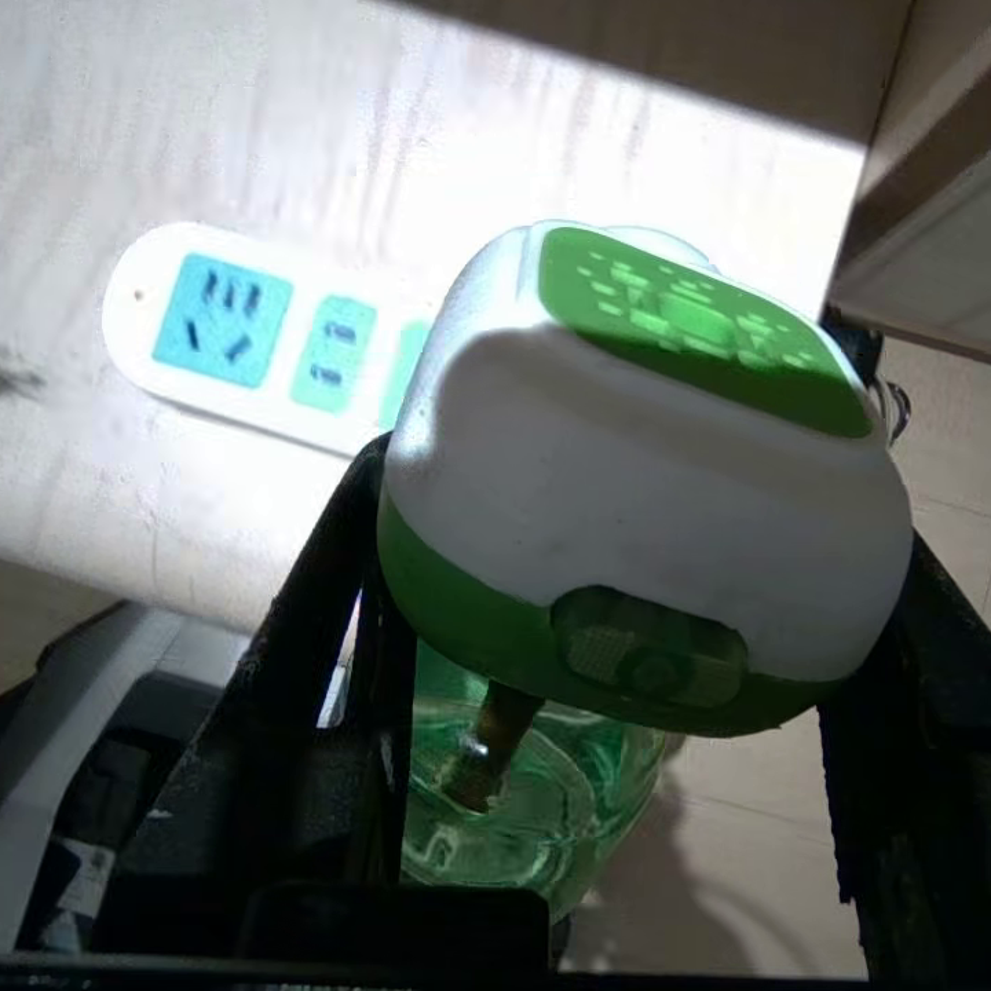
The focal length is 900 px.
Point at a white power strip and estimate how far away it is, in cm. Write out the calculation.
Position in the image: (260, 335)
Edges: (231, 418), (287, 253)
Span in the image = √((287 - 231)² + (418 - 253)²) = 174 px
Real span ≈ 5.6 cm
Depth = focal length × real span / span in the image = 900 × 5.6 / 174 = 29.0 cm
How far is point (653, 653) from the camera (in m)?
0.085
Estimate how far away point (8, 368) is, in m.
0.284
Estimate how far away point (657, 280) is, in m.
0.104
